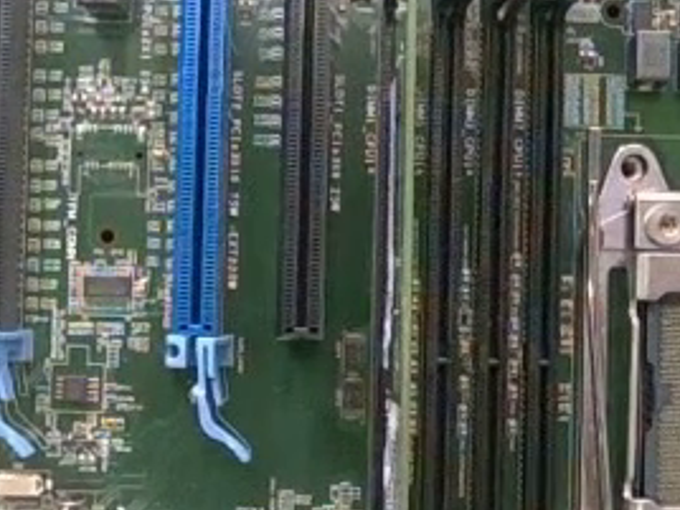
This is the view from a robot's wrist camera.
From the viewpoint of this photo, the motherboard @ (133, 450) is twenty centimetres away.
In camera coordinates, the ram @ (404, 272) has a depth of twenty centimetres.
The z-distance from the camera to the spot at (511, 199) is twenty-one centimetres.
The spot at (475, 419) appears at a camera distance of twenty centimetres.
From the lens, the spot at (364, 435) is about twenty centimetres away.
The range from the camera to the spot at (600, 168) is twenty-one centimetres.
